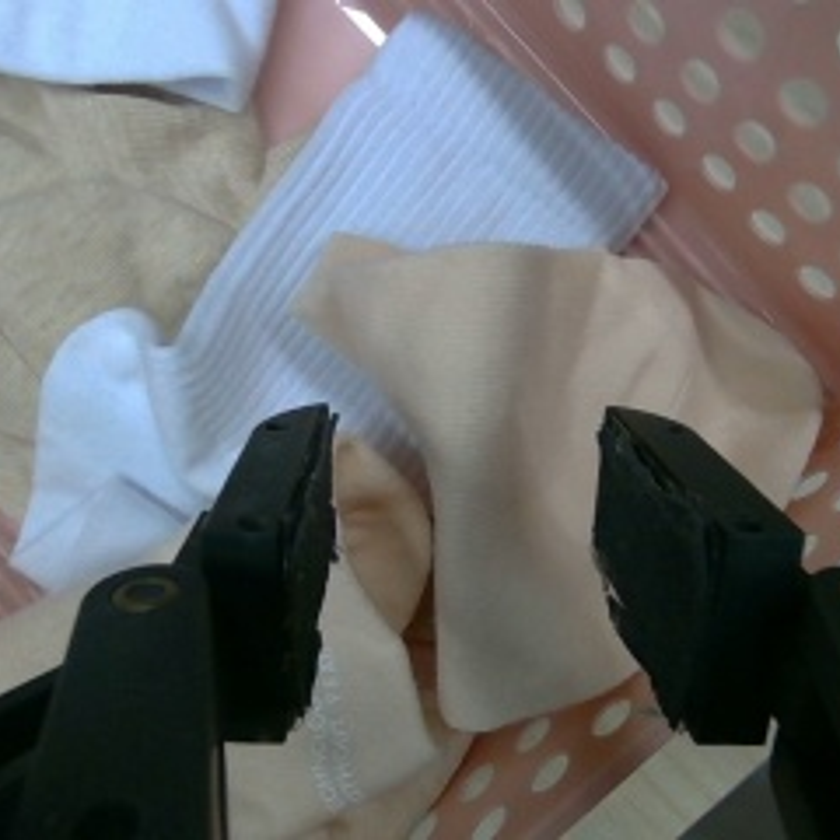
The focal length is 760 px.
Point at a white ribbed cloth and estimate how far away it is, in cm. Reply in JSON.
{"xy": [446, 159], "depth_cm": 16.3}
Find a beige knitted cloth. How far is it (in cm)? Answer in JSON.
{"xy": [19, 201], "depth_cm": 15.5}
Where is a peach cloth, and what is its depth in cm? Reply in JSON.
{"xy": [509, 337], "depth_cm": 11.6}
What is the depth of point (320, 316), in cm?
14.7
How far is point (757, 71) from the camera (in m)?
0.126
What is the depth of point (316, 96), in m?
0.173
